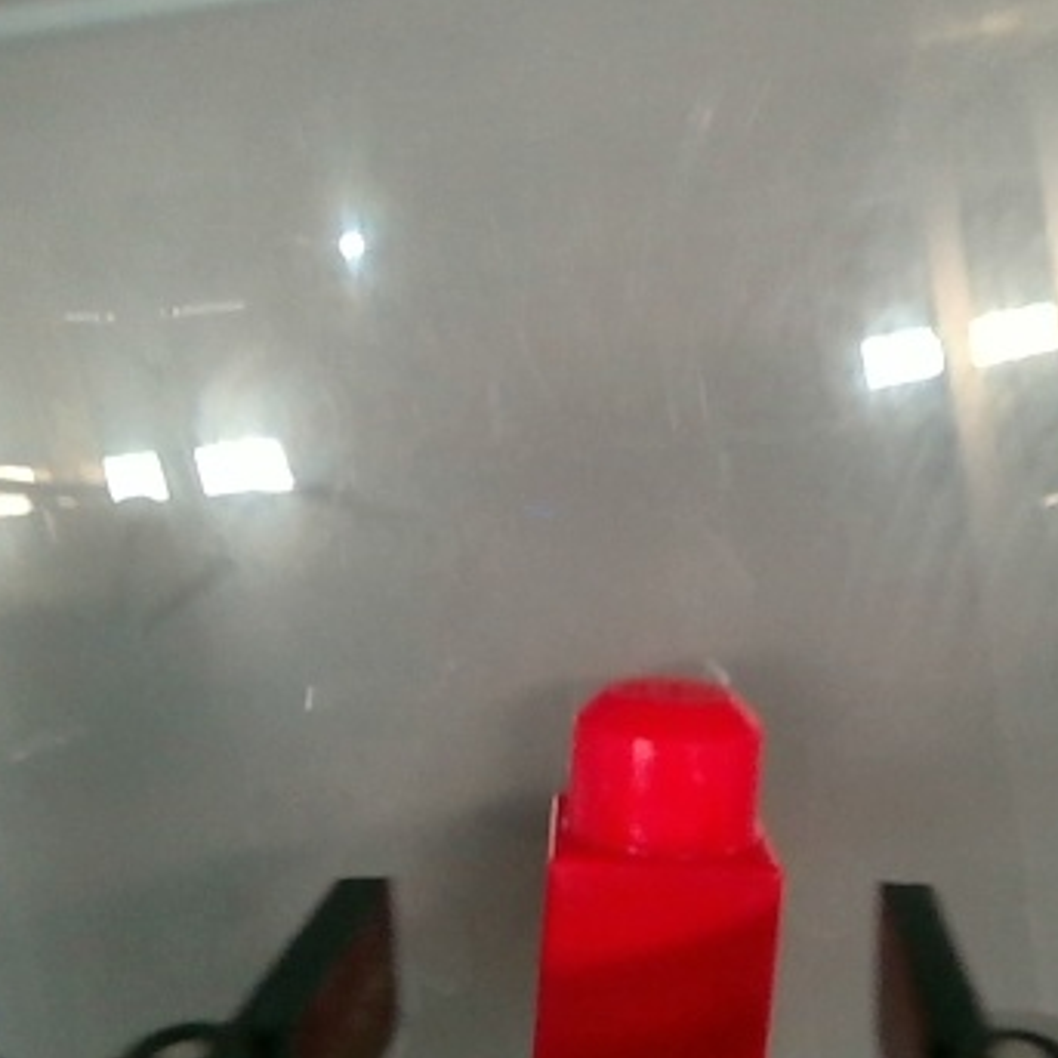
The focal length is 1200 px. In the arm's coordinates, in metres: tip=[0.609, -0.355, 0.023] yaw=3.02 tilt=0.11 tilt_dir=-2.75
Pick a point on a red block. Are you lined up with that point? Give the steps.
Red block: at (658, 948)
Spot straight below the gripper: (631, 983)
Error right in the picture: about 0.003 m
Error up in the picture: about 0.009 m
Picture right, in the arm's axes = (cos(yaw), sin(yaw)) = (cos(3.02), sin(3.02)) = (-0.993, 0.121)
Picture up, in the arm's axes = (-sin(yaw), cos(yaw)) = (-0.121, -0.993)
Move = error right * picture right + error up * picture up = 0.003 * (-0.993, 0.121) + 0.009 * (-0.121, -0.993) = (-0.004, -0.009) m
Goal = tip + move = (0.609, -0.355) + (-0.004, -0.009) = (0.605, -0.364) m
Distance to move = sqrt((-0.004)^2 + (-0.009)^2) = 0.010 m
Lined up (within 0.02 m)? 0.010 < 0.02, so yes
